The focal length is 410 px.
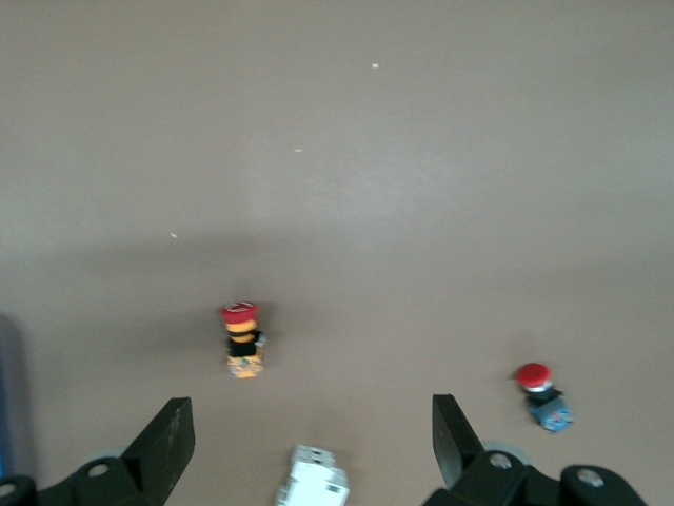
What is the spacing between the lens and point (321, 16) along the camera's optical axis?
1.441ft

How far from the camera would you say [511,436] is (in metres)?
0.512

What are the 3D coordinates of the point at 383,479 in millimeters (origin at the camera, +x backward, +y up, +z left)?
(-502, -278, -55)

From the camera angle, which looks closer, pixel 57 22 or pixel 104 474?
pixel 104 474

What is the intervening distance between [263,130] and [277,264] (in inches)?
5.85

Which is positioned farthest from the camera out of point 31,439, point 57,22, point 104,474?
point 31,439

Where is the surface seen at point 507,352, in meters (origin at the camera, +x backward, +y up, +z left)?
(-0.499, -0.120, -0.206)

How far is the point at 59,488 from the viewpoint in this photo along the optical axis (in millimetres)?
104

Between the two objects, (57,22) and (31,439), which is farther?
(31,439)

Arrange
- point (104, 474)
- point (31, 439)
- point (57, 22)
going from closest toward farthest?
point (104, 474) < point (57, 22) < point (31, 439)

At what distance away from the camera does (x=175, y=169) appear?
0.442 meters

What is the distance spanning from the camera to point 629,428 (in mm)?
525

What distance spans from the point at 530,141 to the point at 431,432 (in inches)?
14.56

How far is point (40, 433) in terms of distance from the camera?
45.9cm

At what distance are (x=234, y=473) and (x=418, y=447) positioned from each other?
8.89 inches

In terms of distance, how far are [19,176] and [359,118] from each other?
14.56 inches

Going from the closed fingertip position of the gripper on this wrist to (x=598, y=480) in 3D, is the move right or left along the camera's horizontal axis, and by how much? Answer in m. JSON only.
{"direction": "right", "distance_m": 0.070}

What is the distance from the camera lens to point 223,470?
0.482 m

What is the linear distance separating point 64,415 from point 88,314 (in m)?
0.122

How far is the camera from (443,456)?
0.134 metres

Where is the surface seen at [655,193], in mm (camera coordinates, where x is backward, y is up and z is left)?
(-494, 75, -387)

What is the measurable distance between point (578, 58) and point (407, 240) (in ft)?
0.955

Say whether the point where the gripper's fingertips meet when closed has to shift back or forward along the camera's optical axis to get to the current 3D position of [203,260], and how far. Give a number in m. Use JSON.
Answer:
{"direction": "forward", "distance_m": 0.292}

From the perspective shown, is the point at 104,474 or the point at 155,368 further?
the point at 155,368

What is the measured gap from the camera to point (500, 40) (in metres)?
0.459

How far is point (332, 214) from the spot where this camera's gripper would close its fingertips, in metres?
0.317

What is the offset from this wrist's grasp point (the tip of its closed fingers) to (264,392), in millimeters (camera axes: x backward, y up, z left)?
(-313, -102, 77)
